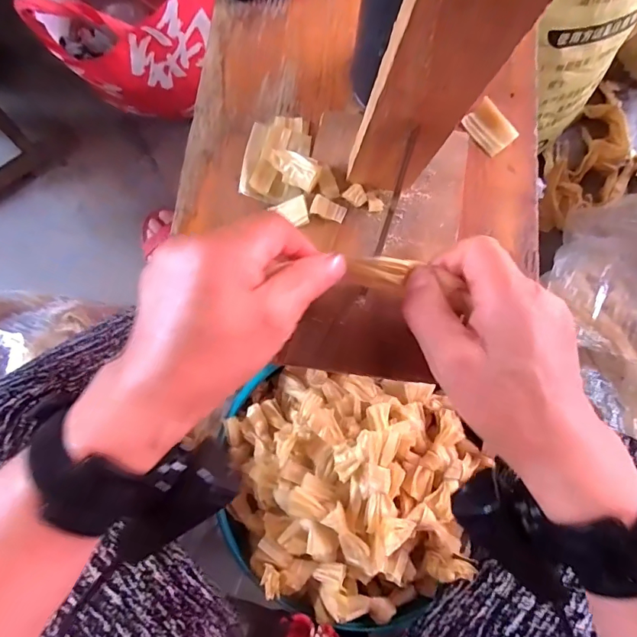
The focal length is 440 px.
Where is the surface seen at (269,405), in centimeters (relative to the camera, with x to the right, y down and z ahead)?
(-4.7, 8.4, 42.6)

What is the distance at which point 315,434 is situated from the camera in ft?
1.275

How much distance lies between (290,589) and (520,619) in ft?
0.581

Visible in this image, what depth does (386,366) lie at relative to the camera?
0.260 metres

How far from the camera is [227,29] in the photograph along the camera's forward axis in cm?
31.7

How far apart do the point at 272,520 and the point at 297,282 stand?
27.3 cm

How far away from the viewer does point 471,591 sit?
1.173 feet

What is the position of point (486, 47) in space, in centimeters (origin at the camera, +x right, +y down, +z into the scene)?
(5.7, -9.2, 15.1)

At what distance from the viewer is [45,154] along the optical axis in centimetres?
76.1

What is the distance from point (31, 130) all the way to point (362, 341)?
0.764 m

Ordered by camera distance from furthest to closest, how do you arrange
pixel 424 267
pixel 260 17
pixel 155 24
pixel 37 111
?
pixel 37 111 > pixel 155 24 > pixel 260 17 > pixel 424 267

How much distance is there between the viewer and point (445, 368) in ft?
0.681

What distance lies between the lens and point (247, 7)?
0.322 meters

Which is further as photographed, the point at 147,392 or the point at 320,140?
the point at 320,140

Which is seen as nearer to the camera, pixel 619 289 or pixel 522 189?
pixel 522 189

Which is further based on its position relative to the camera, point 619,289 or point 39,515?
point 619,289

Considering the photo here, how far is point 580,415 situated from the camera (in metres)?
0.203

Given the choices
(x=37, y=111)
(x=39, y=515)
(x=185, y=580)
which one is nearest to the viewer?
(x=39, y=515)

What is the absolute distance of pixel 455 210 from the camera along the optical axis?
284 mm

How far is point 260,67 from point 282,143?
66mm

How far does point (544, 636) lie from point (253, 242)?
342mm

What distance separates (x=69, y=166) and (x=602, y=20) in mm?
810

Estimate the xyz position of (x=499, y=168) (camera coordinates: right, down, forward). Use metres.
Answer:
(0.123, -0.102, 0.302)
